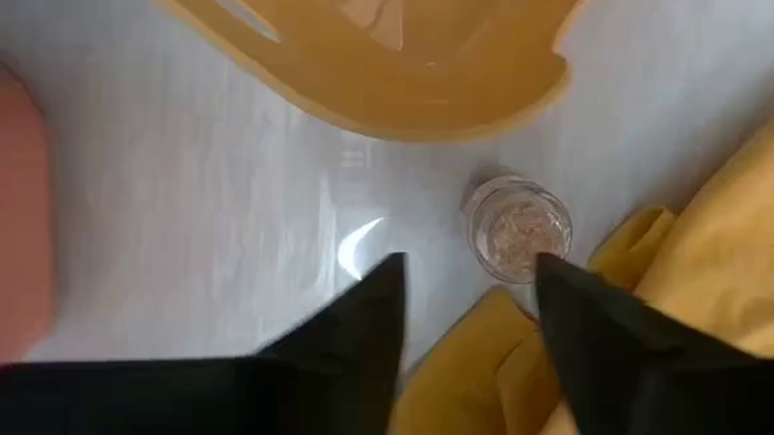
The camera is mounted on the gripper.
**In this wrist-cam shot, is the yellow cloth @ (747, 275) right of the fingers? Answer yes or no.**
yes

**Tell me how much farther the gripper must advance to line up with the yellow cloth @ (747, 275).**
around 7.4 cm

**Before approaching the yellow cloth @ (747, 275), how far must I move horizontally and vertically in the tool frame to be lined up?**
right: 13.2 cm / down: 4.7 cm

